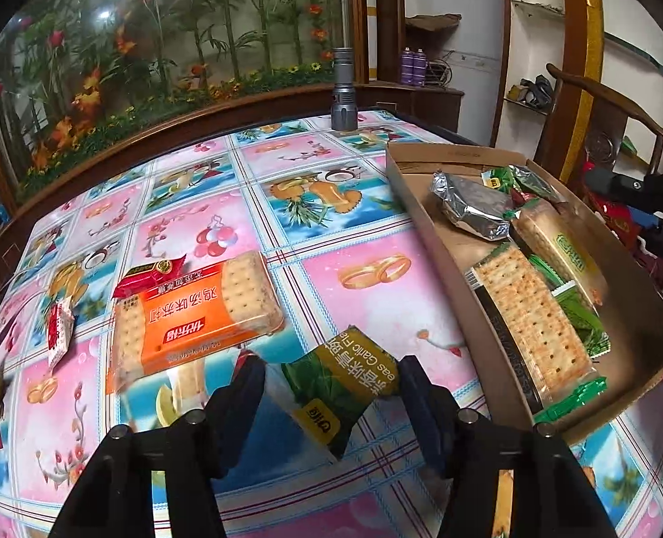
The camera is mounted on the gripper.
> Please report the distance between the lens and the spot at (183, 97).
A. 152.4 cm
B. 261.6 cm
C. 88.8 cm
C
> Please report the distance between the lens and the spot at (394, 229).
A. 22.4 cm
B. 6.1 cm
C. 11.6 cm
A
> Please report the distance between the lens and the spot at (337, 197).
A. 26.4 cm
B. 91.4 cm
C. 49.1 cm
A
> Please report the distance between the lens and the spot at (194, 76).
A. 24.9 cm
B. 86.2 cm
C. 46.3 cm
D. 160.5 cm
B
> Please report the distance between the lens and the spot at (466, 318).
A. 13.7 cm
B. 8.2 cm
A
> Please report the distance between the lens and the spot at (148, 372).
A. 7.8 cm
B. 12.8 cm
B
